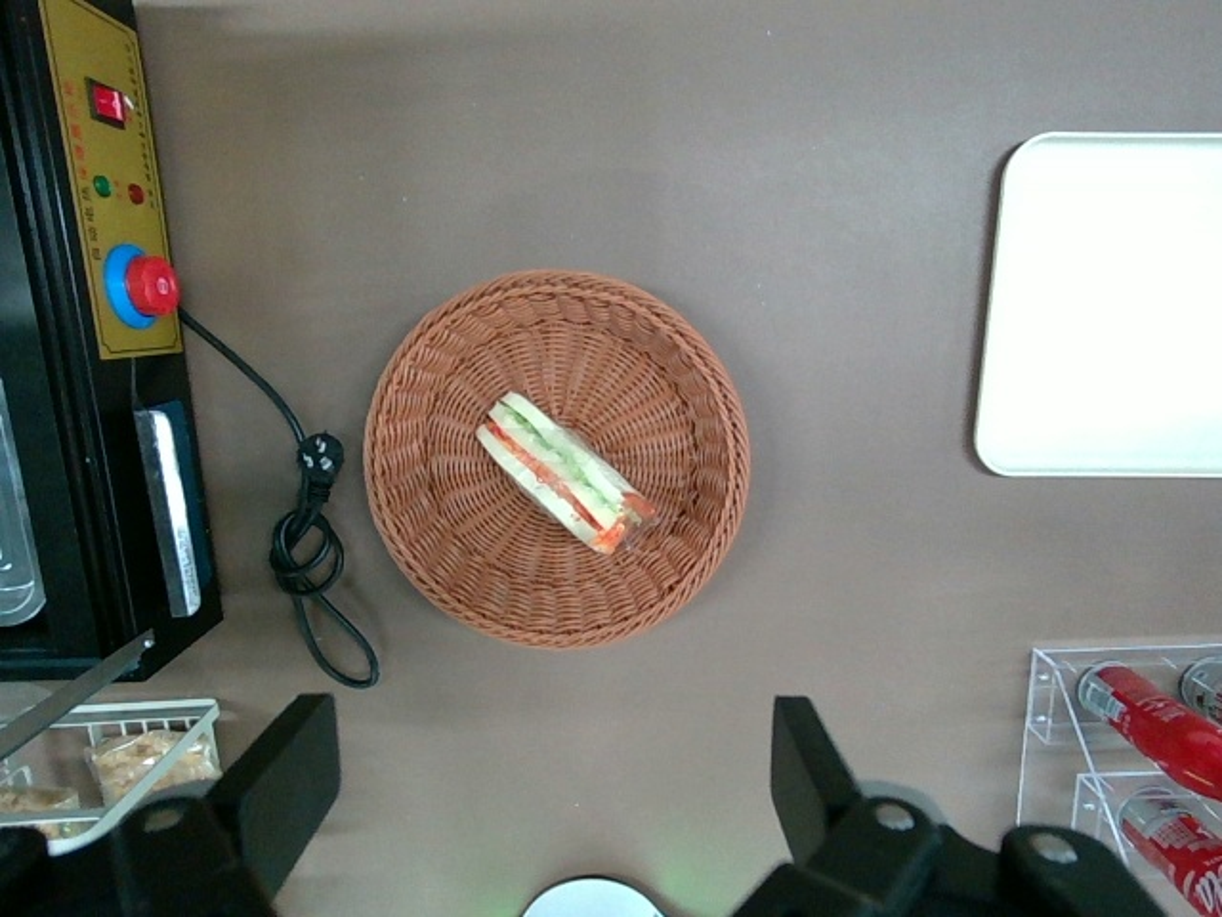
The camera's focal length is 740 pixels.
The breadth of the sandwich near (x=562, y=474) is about 52 mm.
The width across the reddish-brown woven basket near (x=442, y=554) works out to 291 mm.
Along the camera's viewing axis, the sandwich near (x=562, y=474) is 526 mm out.
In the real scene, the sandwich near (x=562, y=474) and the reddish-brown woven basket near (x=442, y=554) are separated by 146 mm, point to point.
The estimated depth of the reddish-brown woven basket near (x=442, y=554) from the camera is 604 mm.
